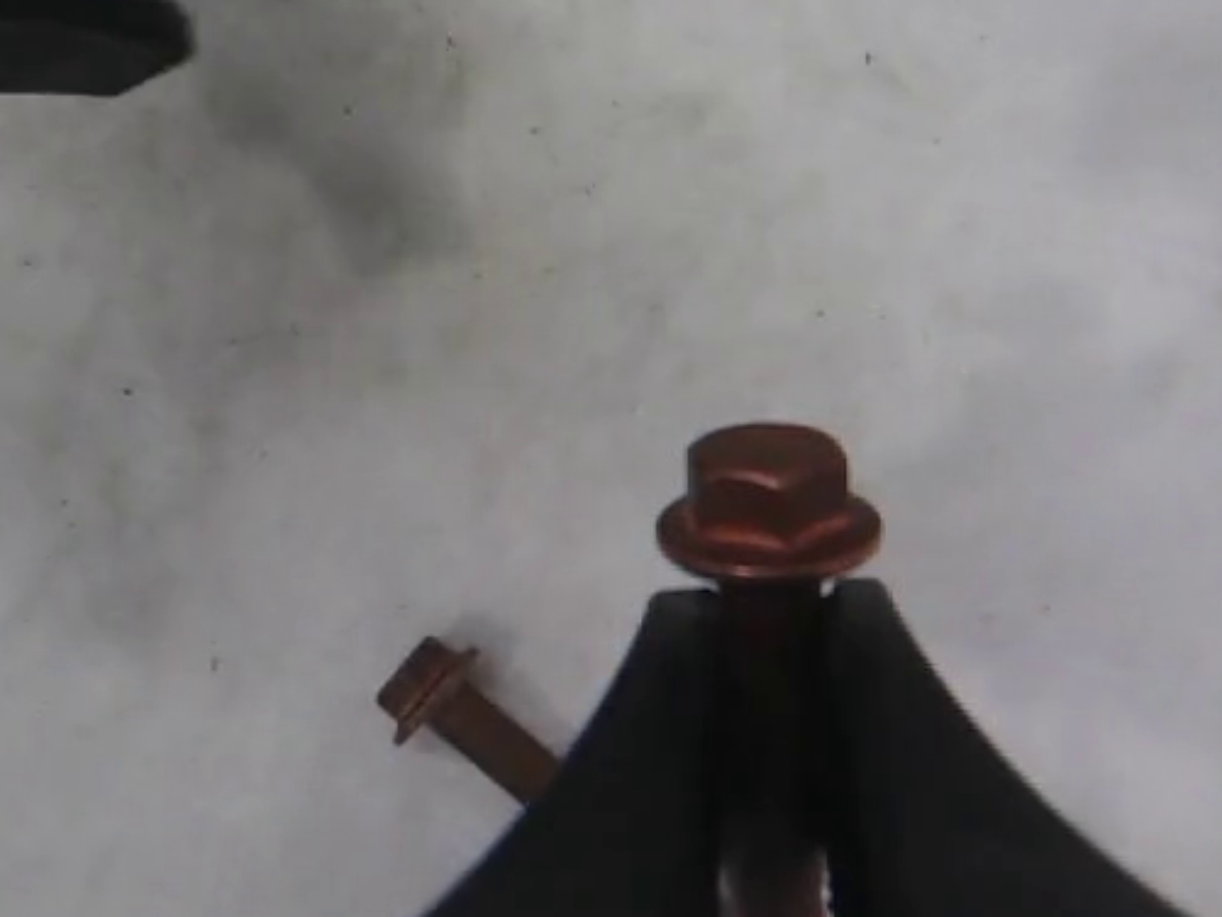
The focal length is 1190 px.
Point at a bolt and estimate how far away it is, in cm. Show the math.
Location: (432, 693)
Endpoints: (393, 676), (547, 749)
Size in the image = √((547 − 393)² + (749 − 676)²) = 170 px
Physical size ≈ 3.1 cm
Depth = focal length × physical size ÷ size in the image = 1190 × 3.1 ÷ 170 = 21.7 cm
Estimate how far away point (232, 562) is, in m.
0.22
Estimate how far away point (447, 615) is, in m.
0.22
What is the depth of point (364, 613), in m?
0.22
